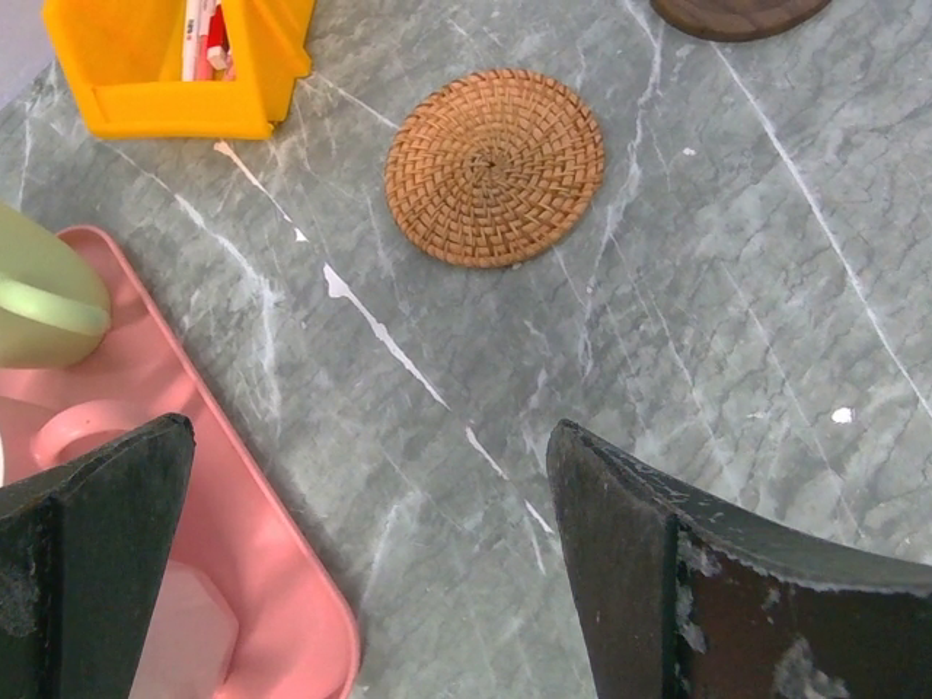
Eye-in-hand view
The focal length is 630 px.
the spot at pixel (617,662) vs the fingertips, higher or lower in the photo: lower
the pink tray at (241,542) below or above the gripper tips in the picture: below
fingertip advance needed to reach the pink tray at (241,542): 38 mm
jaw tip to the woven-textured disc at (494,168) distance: 200 mm
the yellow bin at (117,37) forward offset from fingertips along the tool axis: 288 mm
